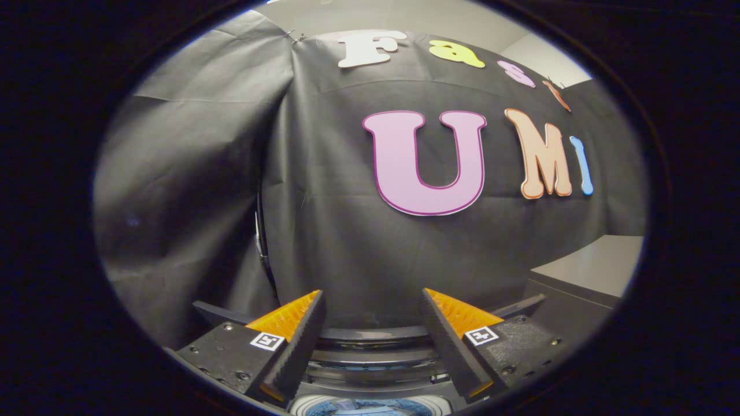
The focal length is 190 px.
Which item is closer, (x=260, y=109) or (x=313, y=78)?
(x=260, y=109)

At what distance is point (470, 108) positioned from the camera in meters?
0.38

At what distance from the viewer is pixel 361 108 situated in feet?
1.36

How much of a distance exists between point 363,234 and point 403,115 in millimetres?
350

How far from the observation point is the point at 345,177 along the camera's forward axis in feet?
1.43

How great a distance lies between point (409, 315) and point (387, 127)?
1.812 feet

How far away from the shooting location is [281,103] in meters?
0.34

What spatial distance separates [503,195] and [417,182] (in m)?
0.23

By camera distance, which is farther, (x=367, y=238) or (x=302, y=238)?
(x=367, y=238)

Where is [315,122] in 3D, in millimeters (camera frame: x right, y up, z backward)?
(-153, 276, -416)

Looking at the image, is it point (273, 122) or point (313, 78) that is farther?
point (313, 78)

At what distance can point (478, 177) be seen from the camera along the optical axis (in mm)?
403

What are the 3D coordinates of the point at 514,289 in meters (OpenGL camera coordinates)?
(0.421, -0.257, -0.412)

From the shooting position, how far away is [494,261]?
417 millimetres

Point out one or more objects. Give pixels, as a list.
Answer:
- black cloth wall (202,191)
- washing machine (370,353)

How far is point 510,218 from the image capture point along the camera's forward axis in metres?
0.41

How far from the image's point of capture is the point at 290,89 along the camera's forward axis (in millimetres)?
357

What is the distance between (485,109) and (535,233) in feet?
1.40
